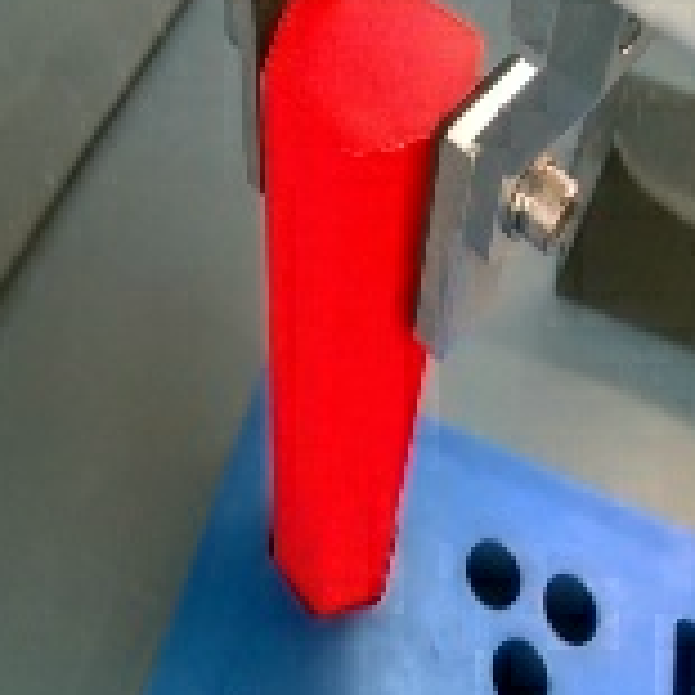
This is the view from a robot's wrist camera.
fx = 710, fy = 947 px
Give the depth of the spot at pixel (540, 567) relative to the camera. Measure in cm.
24 cm.
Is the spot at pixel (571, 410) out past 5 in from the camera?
Yes.
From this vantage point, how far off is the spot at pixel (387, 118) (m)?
0.12 m.
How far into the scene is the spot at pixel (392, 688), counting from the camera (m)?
0.21 m.
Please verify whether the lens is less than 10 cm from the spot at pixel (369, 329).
No.
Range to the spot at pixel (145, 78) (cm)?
40 cm.
